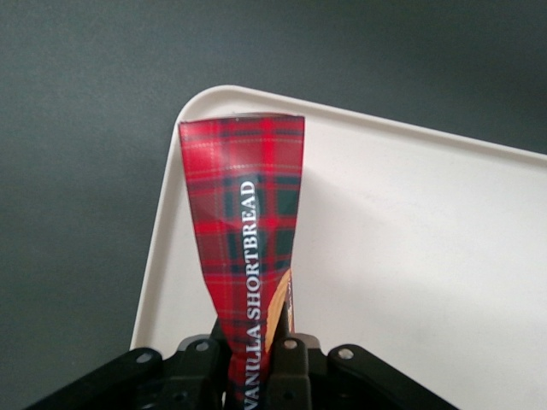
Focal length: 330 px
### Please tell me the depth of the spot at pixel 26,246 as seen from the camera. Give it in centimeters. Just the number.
21.6

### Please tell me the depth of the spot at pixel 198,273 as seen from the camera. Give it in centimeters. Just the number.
22.1

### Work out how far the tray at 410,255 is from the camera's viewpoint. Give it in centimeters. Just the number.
22.7

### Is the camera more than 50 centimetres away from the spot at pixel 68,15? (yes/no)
no

